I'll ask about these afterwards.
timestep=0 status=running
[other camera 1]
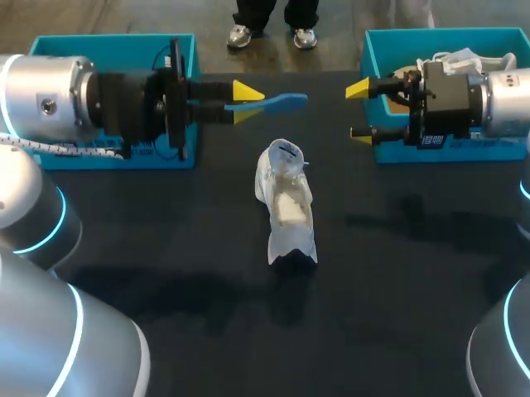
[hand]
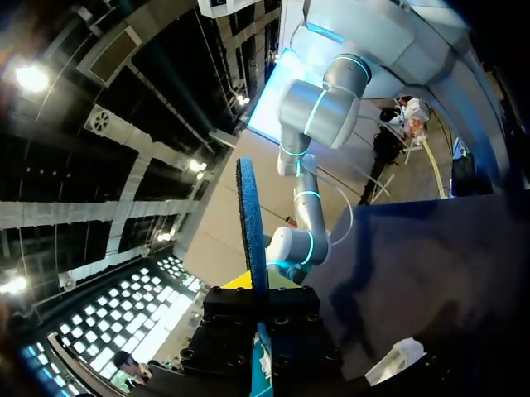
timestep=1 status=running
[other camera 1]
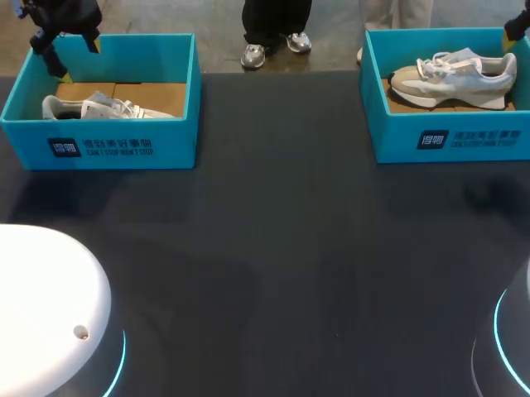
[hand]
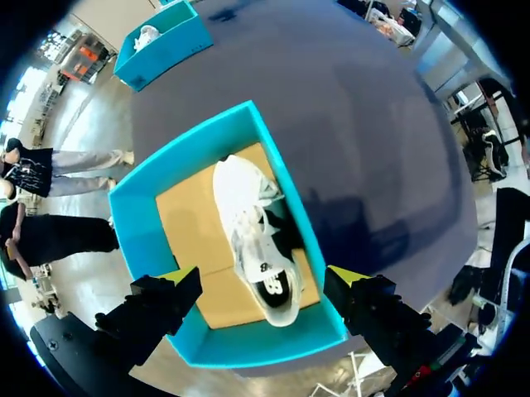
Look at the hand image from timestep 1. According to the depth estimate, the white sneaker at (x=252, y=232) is 0.24 m from the camera.
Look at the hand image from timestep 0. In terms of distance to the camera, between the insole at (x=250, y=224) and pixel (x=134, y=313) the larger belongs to pixel (x=134, y=313).
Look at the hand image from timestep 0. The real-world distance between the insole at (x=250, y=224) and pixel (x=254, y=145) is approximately 2.13 m.
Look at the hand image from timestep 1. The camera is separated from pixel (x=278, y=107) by 0.34 m.
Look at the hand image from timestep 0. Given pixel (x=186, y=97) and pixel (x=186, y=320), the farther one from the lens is pixel (x=186, y=320).
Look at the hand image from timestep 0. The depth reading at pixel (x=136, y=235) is 5.08 m.
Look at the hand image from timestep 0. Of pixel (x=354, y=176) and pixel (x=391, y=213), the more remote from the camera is pixel (x=354, y=176).
